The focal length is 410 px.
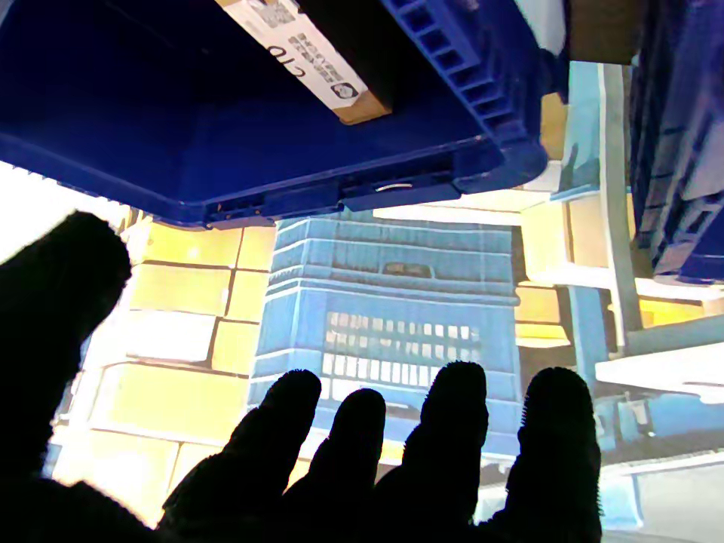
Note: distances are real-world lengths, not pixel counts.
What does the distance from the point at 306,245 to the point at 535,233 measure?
18.1 centimetres

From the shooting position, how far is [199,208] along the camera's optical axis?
31.9 centimetres

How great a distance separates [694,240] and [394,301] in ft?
0.572

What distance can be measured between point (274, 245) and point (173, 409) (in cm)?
14.8

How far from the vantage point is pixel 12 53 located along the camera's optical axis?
23.5cm

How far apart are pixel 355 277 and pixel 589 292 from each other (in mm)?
172

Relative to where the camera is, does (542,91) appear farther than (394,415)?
No

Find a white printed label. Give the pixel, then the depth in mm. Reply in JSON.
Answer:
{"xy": [303, 46], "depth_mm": 170}

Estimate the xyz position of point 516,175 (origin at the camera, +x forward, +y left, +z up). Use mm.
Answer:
(181, -64, 40)

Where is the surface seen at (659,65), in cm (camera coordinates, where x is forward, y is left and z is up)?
(17.4, -11.5, 8.0)

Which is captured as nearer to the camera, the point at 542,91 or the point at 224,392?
the point at 542,91

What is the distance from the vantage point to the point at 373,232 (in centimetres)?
34.0

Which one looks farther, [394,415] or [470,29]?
[394,415]

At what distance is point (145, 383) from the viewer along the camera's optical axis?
0.298 m

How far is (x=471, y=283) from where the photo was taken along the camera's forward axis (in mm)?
323

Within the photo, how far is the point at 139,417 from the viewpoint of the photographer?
0.944ft

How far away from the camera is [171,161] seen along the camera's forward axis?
0.318 meters

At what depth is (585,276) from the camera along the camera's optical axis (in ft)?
1.076
